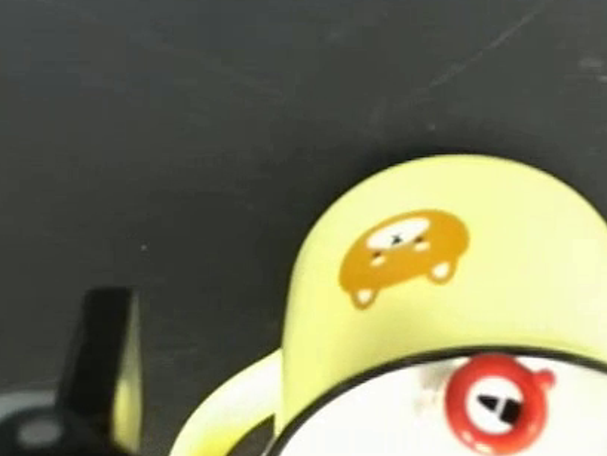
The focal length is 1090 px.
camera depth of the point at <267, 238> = 29 centimetres.
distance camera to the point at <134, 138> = 28 centimetres.
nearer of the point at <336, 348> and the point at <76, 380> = The point at <76, 380>.
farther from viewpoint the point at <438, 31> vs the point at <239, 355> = The point at <239, 355>.
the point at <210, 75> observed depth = 27 centimetres.
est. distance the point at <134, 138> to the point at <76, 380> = 16 centimetres.
